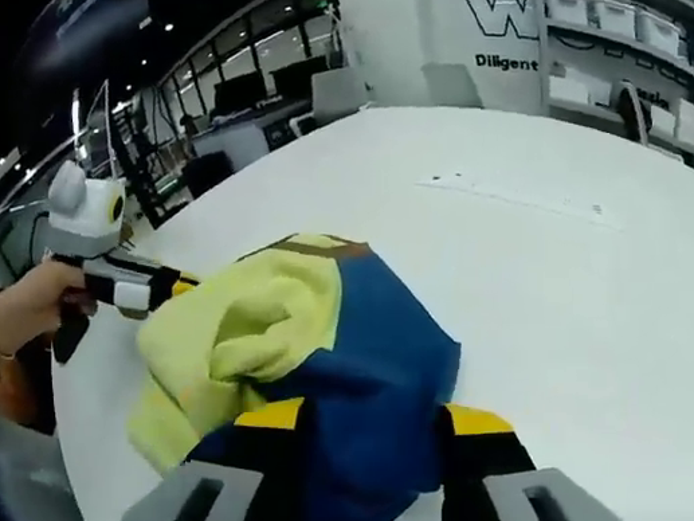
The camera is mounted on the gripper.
(1) Can you see whether point (x=328, y=212) or point (x=583, y=430) is farther from the camera?
Solution: point (x=328, y=212)
(2) Quick one: depth of point (x=235, y=494), in inches? Write numbers in words.
Solution: two inches
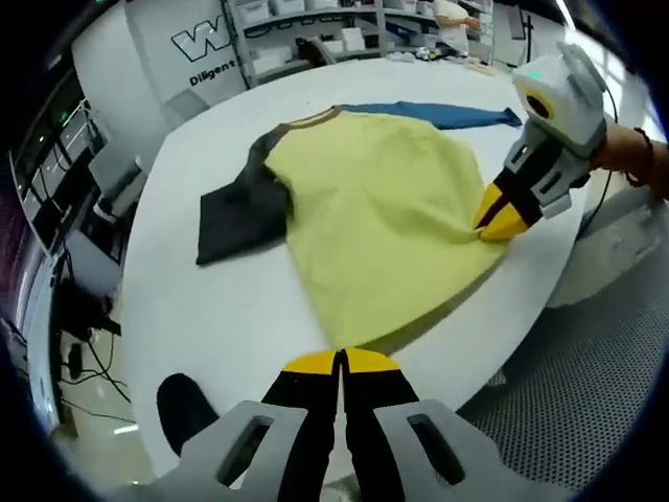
(3) Can you see whether point (x=422, y=267) or point (x=195, y=142) is farther from the camera?
Solution: point (x=195, y=142)
(4) Quick one: depth of point (x=467, y=201), in inches? Write numbers in words.
Solution: eight inches
